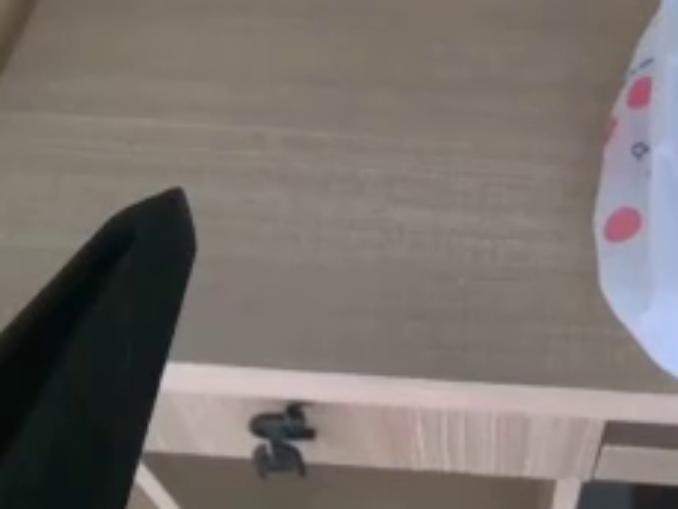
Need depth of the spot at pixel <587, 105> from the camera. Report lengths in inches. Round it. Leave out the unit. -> 19
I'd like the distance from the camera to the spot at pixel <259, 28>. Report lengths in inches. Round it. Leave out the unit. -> 21
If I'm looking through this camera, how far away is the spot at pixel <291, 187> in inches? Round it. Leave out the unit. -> 18
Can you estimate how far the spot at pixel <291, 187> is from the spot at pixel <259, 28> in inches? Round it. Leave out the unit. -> 4
